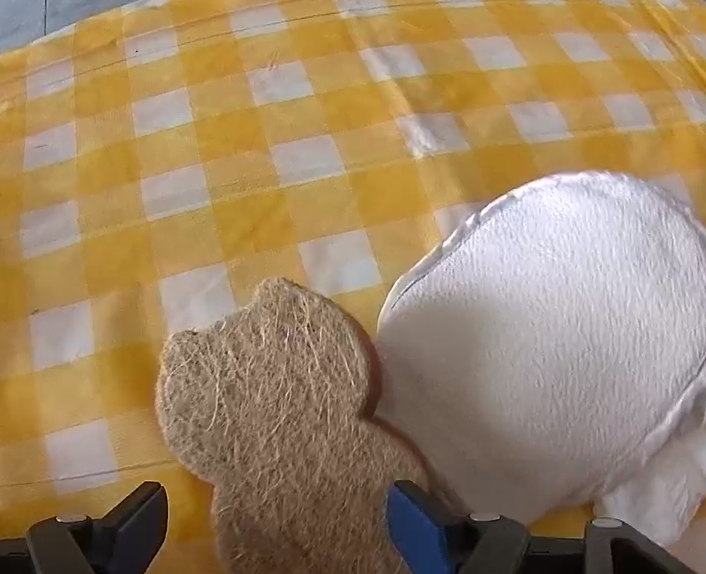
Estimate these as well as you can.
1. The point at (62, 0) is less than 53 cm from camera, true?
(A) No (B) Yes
A
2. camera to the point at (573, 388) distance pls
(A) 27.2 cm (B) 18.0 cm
B
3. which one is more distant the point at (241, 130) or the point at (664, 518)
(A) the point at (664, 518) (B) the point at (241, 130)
B
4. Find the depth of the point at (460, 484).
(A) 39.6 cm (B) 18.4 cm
B
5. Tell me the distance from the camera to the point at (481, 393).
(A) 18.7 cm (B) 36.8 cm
A
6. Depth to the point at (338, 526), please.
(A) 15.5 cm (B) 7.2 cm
A
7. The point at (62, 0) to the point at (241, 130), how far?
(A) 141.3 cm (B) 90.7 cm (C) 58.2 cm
B
